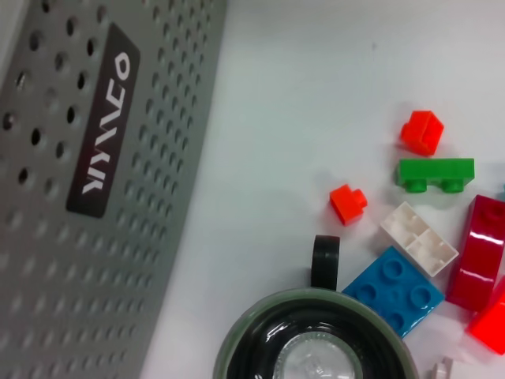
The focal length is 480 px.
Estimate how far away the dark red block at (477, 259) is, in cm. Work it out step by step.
Real span ≈ 4.8 cm
Opposite edges: (465, 307), (494, 200)
Span in pixels = sqrt((494 - 465)^2 + (307 - 200)^2) = 111 px
Distance from the camera = focal length * real span / span in pixels = 480 * 4.8 / 111 = 20.8 cm
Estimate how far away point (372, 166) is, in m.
0.235
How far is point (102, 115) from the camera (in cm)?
14.3
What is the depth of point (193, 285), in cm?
23.6
